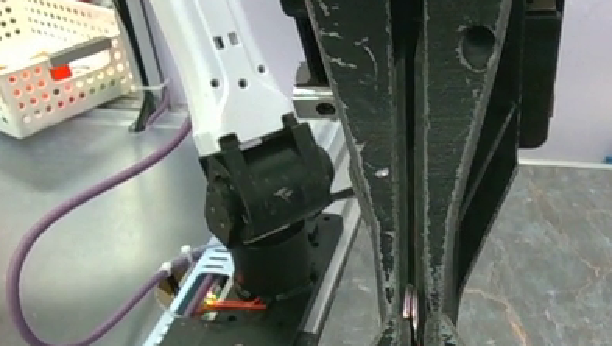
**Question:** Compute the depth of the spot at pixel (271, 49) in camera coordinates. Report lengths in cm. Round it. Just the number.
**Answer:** 81

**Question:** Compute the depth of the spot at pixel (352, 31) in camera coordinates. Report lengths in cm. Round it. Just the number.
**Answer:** 15

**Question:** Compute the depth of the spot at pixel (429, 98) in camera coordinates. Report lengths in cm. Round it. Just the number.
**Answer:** 15

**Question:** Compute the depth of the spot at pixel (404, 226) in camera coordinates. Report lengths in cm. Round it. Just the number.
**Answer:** 15

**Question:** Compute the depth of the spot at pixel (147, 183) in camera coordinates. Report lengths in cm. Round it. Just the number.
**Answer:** 75

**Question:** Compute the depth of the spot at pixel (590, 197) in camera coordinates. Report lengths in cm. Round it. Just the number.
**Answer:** 64

